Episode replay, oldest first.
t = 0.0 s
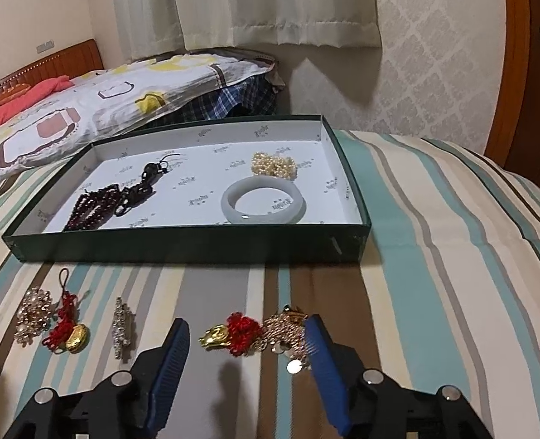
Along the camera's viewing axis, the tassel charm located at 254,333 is 141 millimetres out.
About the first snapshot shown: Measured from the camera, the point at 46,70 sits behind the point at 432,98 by 988 millimetres.
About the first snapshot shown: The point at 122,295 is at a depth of 169 millimetres.
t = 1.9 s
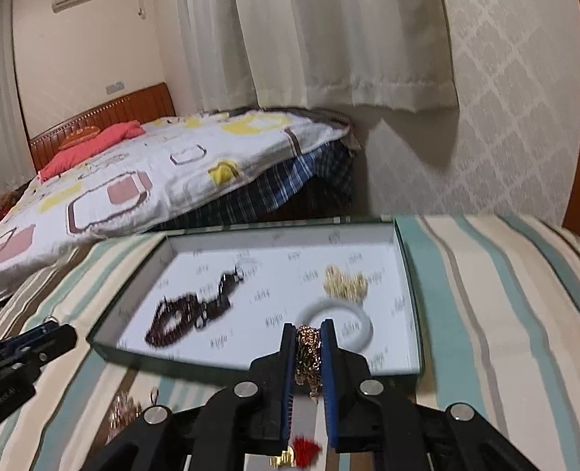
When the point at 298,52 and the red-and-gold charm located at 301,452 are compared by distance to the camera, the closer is the red-and-gold charm located at 301,452.
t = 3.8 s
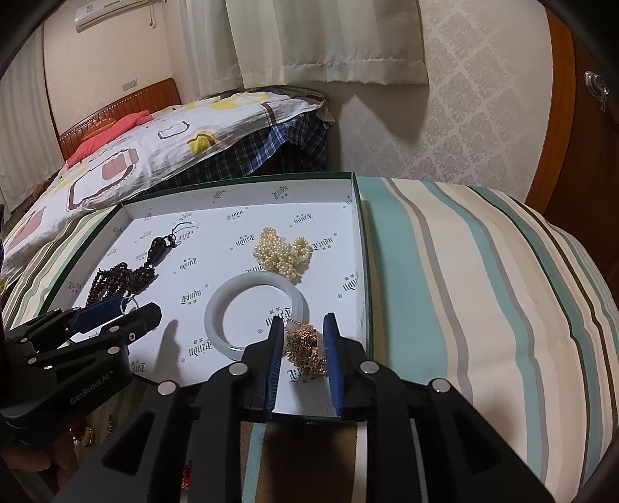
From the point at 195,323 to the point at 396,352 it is 140 millimetres.
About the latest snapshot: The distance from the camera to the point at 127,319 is 119 millimetres.
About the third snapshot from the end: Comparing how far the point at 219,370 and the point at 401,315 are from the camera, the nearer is the point at 219,370.
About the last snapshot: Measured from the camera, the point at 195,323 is 159 millimetres away.
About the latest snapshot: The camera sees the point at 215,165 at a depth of 639 millimetres.
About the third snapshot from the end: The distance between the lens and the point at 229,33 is 792 millimetres.
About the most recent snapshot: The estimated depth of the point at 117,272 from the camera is 192 millimetres.
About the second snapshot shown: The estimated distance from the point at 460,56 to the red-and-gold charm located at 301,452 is 818 millimetres.
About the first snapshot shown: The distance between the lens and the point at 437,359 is 126 millimetres.
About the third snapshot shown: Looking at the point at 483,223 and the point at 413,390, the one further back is the point at 483,223.
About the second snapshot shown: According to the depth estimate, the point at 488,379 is 178 millimetres from the camera.
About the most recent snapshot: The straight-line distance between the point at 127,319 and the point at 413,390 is 160 millimetres.
